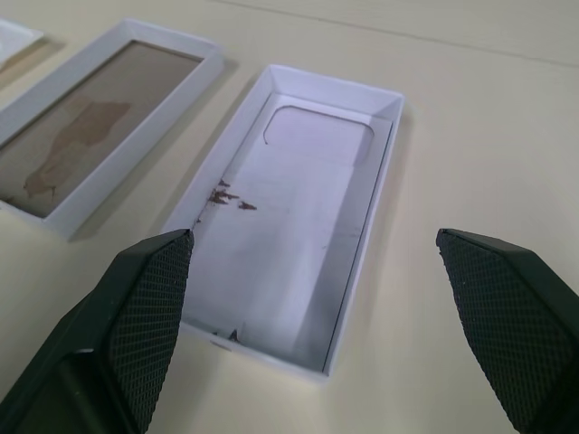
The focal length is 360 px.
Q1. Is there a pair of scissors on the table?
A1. No, there are no scissors in view.

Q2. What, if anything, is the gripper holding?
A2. Nothing

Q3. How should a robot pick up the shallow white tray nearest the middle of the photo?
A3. Grip it gently by its thin side walls so that they don't bend or crush.

Q4. Quick one: depth of the lid at (289,218), in centimeters? Roughly is fine. Tell me briefly.
A4. The camera is 20 cm from the lid at (289,218).

